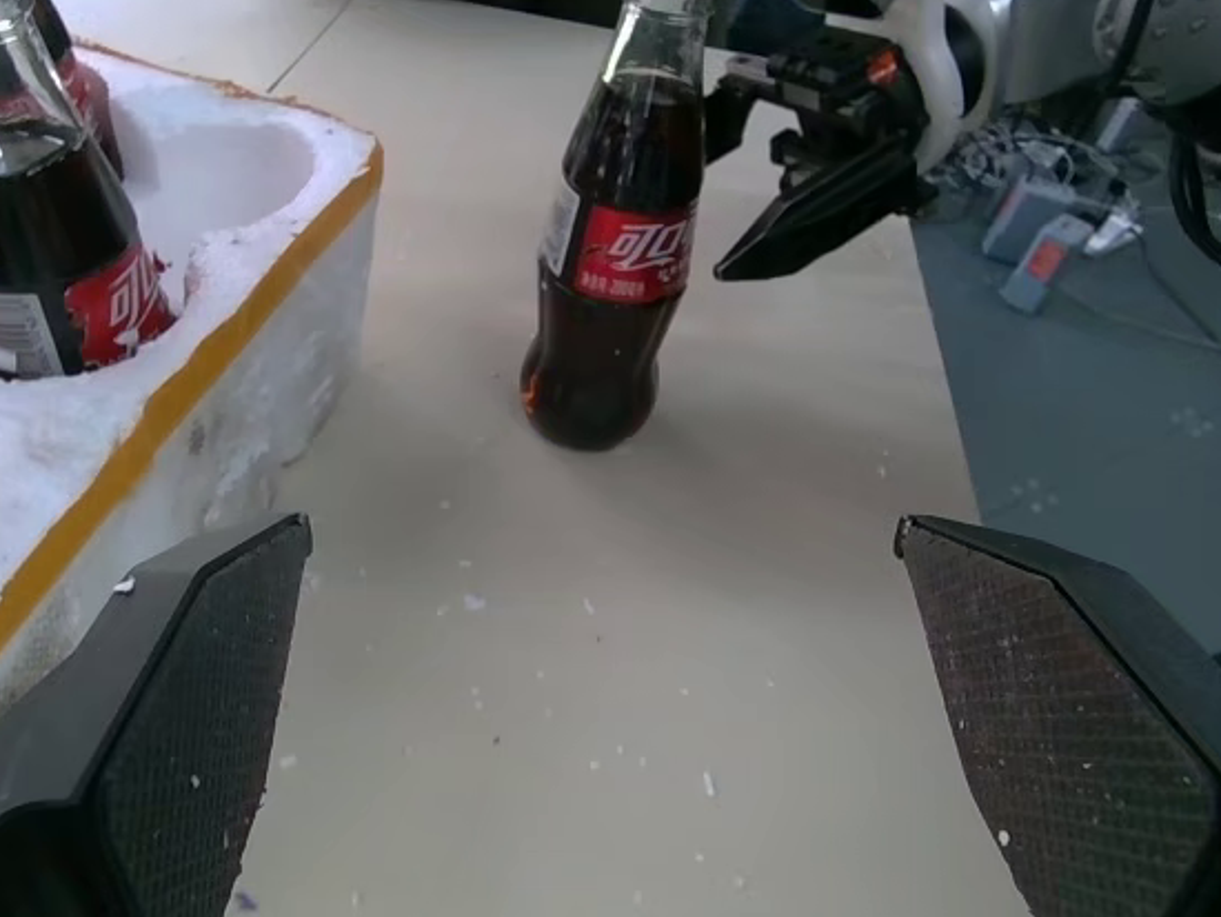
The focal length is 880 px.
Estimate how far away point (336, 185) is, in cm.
28.2
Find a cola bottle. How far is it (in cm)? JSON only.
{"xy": [611, 267], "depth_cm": 29.6}
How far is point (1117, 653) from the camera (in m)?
0.066
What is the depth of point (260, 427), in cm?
28.0
